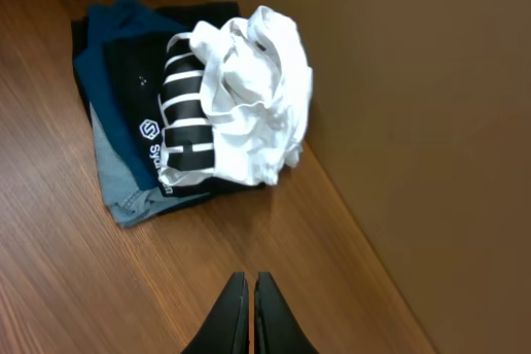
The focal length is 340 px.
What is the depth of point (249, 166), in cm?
39.4
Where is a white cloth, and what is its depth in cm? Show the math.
Pixel: (255, 91)
Edge pixels: (246, 19), (265, 182)
Apparent span = sqrt((265 - 246)**2 + (182 - 19)**2) = 164 px
Physical span ~ 18.1 cm
Depth = focal length * physical span / apparent span = 340 * 18.1 / 164 = 37.5 cm
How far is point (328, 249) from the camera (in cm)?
58.6
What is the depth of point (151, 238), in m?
0.452
